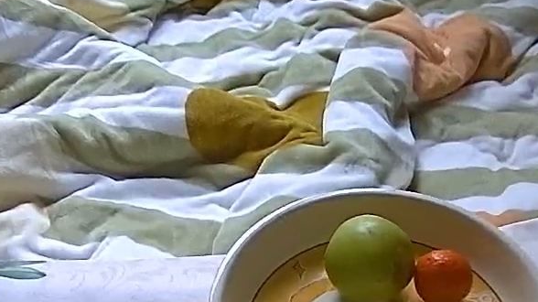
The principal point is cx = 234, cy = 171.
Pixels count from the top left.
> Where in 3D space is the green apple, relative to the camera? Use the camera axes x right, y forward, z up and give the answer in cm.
(8.1, 37.6, -3.4)
